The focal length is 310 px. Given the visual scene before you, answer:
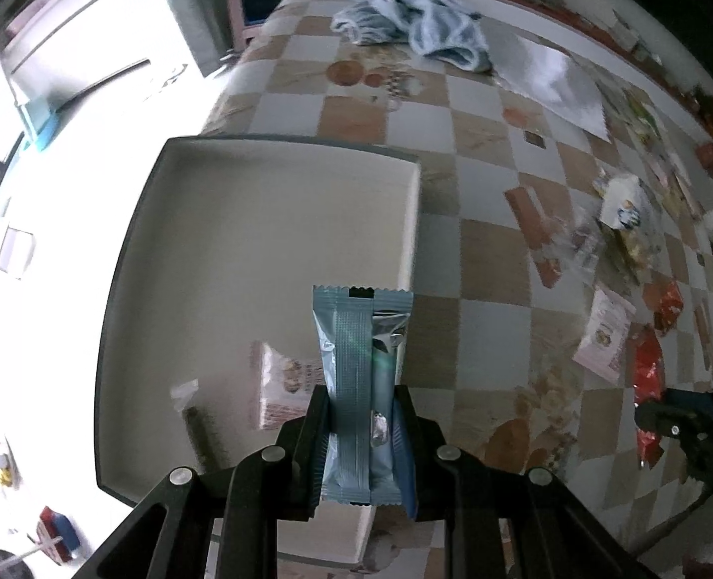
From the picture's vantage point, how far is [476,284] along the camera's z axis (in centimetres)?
21.7

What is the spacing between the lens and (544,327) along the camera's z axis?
0.693 feet

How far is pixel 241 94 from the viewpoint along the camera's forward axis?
0.854 ft

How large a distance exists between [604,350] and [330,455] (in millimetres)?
257

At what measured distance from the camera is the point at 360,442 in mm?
101

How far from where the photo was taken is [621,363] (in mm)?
206

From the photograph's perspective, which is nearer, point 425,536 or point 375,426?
point 375,426

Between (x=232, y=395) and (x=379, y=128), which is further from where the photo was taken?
(x=379, y=128)

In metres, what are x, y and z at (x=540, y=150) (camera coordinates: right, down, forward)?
(0.188, -0.148, 0.255)

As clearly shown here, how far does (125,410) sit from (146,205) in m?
0.162

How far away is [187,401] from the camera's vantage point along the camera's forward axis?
0.187 metres

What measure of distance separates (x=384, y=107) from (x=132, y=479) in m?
0.398

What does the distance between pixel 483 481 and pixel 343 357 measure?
0.061m

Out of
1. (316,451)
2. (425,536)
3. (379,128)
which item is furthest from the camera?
(379,128)

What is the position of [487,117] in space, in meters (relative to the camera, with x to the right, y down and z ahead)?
(0.133, -0.180, 0.262)

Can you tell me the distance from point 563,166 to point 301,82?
285 millimetres

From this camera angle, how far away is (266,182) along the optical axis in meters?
0.229

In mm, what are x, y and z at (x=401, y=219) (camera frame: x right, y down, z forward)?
(33, -52, 225)

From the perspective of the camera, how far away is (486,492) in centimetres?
5.7

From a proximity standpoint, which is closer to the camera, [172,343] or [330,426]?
[330,426]

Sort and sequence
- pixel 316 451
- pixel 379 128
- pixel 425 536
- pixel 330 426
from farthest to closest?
1. pixel 379 128
2. pixel 425 536
3. pixel 330 426
4. pixel 316 451

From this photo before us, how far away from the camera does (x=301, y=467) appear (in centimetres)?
7.1

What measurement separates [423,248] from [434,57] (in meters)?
0.259
